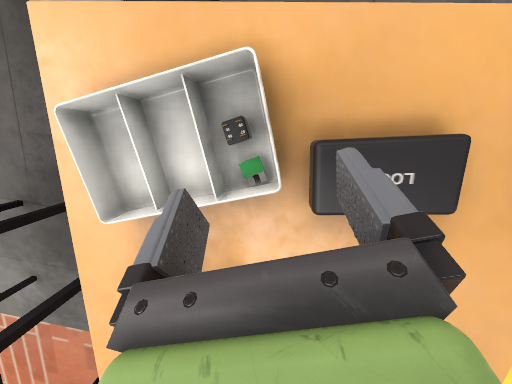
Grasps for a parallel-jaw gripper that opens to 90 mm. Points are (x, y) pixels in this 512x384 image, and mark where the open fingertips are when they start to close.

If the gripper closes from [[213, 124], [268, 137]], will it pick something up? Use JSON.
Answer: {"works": false, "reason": "blocked"}

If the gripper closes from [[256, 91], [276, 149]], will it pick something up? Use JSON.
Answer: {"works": false, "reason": "misses"}

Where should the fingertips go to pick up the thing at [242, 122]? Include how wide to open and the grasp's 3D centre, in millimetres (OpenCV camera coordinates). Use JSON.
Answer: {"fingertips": [[220, 137], [258, 125]], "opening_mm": 50, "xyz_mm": [-21, -76, 258]}

